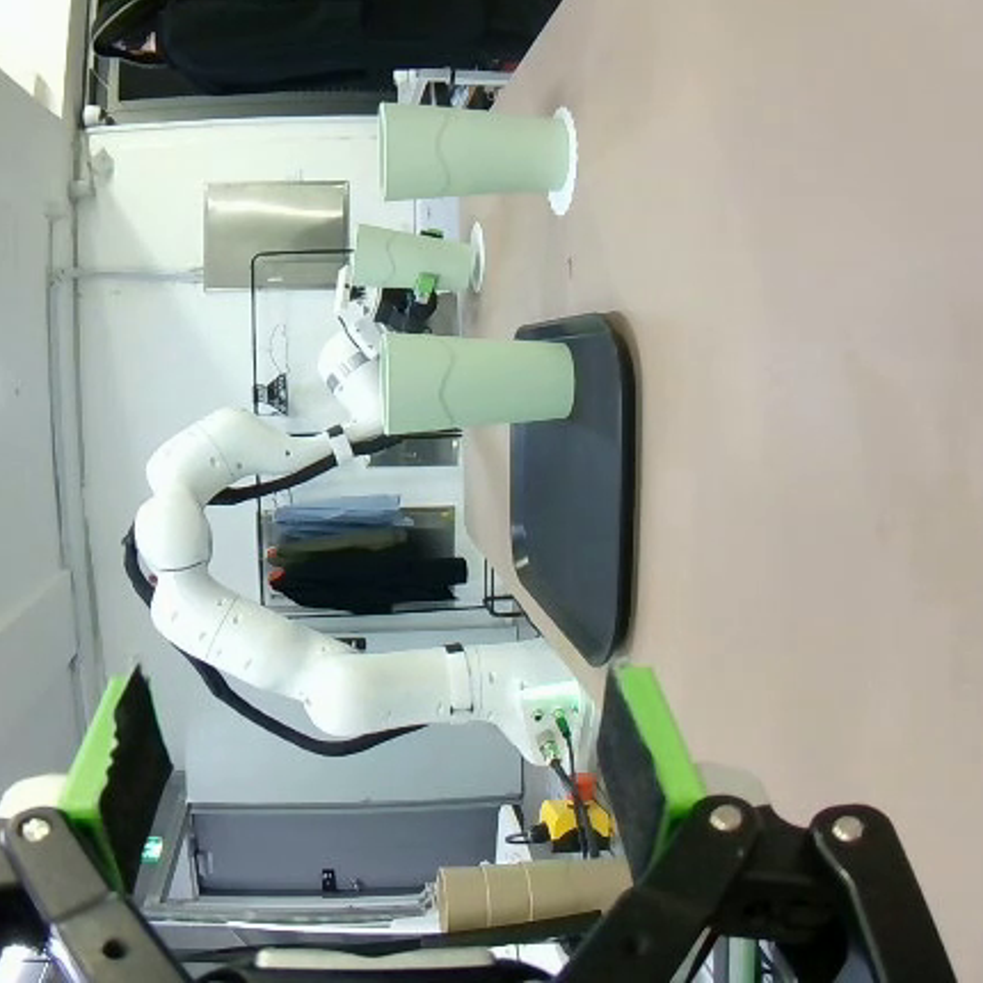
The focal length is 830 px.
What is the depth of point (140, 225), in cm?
425.3
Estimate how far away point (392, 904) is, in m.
4.77
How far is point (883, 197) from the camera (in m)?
0.26
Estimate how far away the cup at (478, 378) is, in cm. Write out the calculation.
Actual size ≈ 7.0 cm
Opposite edges: (478, 339), (478, 424)
Size in the image = 424 − 339 = 85 px
Distance = focal length × actual size / size in the image = 830 × 7.0 / 85 = 68.4 cm
